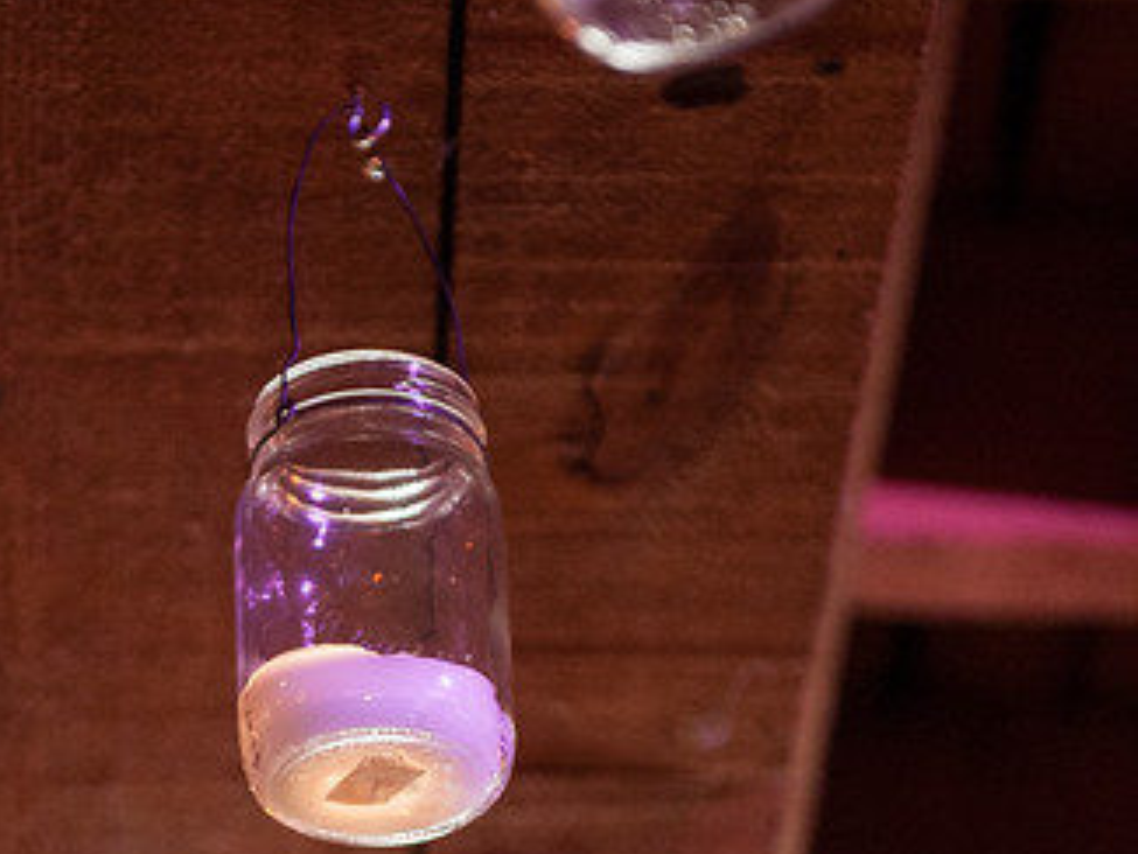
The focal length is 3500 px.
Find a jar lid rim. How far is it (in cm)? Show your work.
Location: (362, 383)
Edge pixels: (257, 397), (470, 386)
Size in the image = sqrt((470 - 257)^2 + (397 - 386)^2) = 213 px
Real size: about 5.9 cm
Depth = focal length * real size / size in the image = 3500 * 5.9 / 213 = 96.9 cm
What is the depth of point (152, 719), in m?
1.181
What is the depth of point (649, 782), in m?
1.202
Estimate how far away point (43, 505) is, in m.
1.119
